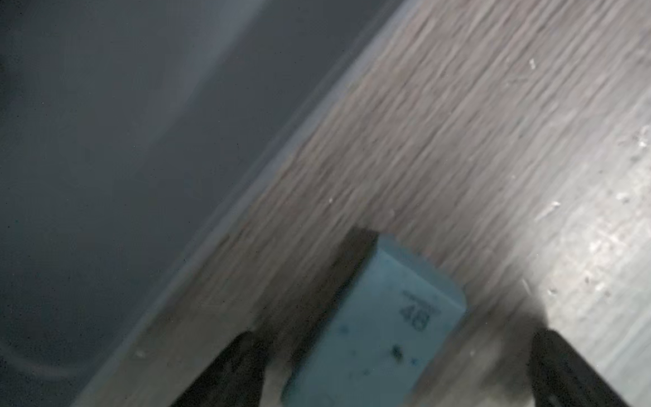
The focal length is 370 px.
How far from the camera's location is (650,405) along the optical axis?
0.088 m

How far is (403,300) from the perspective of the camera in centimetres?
8.4

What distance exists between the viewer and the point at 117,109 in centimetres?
9.6

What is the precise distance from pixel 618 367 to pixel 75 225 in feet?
0.452

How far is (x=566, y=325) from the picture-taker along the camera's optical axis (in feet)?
0.287

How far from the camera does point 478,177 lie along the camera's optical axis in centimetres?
8.3

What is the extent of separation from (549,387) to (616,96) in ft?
0.208

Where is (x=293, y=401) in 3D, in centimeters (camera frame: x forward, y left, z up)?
(9.5, 0.6, -4.1)

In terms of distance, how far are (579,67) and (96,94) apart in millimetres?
112

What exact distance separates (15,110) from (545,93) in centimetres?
12.5

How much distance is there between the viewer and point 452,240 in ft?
0.288

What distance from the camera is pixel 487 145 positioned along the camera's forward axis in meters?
0.081

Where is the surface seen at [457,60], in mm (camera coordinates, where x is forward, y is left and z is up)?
(78, -30, 30)

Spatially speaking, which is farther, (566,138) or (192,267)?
(192,267)

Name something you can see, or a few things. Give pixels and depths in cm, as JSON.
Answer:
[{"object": "small blue-teal rectangular rubber eraser", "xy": [375, 344], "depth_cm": 8.8}]

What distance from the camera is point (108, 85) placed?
95mm

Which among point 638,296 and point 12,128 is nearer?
point 638,296
